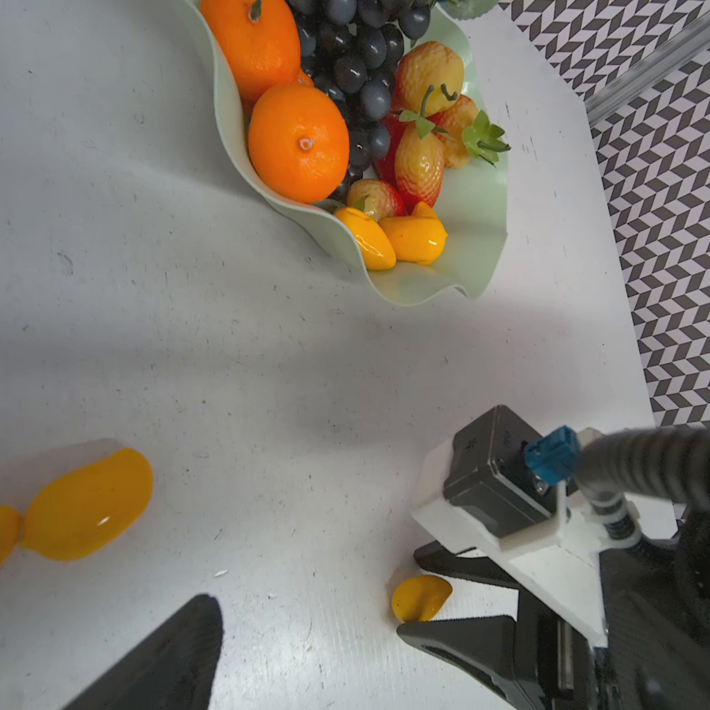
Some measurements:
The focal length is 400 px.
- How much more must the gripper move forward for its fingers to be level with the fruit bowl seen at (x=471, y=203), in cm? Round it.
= 25
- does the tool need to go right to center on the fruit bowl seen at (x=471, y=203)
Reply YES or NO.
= YES
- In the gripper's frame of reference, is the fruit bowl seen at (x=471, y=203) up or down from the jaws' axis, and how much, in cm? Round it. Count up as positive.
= 6
